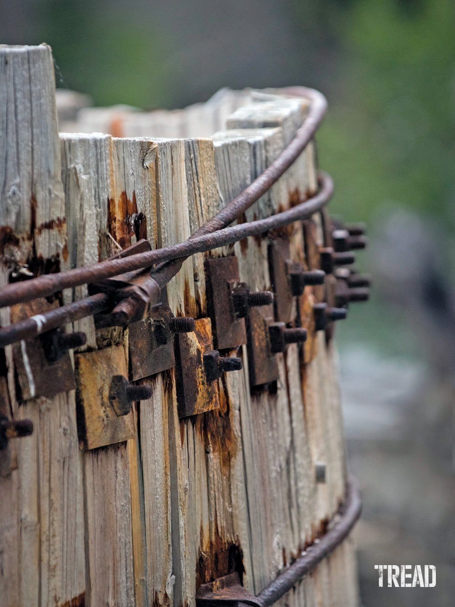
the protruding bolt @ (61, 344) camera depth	105.8 centimeters
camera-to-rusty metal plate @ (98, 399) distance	111.7 centimeters
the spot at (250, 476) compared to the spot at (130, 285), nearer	the spot at (130, 285)
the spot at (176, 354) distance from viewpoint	121.0 centimeters
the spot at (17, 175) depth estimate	106.5 centimeters
